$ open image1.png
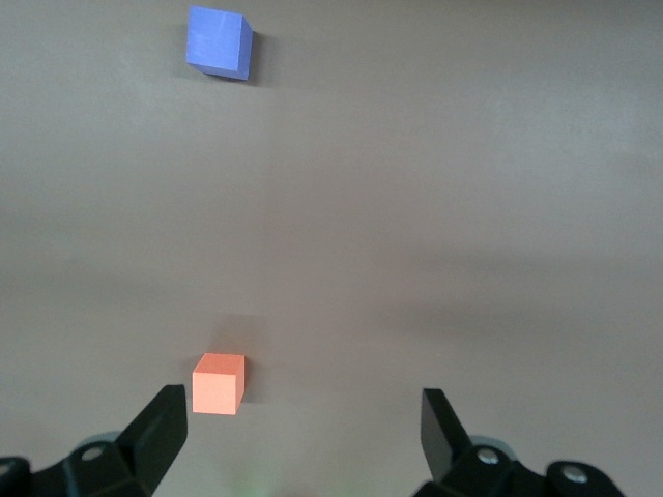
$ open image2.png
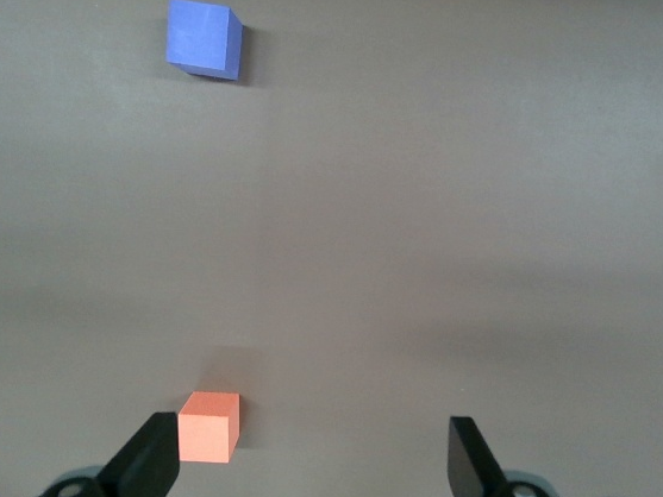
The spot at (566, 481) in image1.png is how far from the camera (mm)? About 94 millimetres
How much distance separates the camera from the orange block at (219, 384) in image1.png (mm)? About 548 millimetres
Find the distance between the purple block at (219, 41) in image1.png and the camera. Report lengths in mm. About 451 millimetres
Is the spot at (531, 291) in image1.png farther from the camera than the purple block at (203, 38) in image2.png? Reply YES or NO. YES
